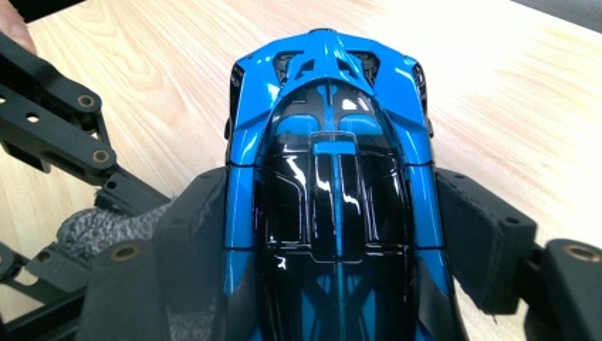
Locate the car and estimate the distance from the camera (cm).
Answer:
[334,171], 7.9 cm

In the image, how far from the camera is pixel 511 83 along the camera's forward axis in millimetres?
262

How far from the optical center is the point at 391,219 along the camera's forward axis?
0.078 meters

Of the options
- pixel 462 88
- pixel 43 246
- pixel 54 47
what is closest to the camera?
pixel 43 246

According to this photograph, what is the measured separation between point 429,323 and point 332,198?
37 mm

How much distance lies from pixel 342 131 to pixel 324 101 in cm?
1.1

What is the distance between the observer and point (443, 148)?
230mm

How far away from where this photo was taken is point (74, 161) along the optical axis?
107mm

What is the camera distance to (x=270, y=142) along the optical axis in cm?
8.4

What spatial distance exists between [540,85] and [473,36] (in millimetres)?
80

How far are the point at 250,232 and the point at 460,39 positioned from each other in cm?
31.3

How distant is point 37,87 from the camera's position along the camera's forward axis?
10.5 centimetres

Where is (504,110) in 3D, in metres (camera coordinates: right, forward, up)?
(0.164, 0.246, 0.048)

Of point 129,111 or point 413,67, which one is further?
point 129,111

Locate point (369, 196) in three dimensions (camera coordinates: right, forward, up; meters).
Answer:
(0.018, 0.078, -0.007)

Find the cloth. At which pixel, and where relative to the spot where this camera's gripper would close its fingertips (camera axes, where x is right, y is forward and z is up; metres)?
[100,229], offset (-0.077, -0.009, -0.014)

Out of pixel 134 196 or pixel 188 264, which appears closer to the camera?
pixel 188 264

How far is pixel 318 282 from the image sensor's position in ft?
0.244

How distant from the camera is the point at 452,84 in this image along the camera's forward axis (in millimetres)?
266
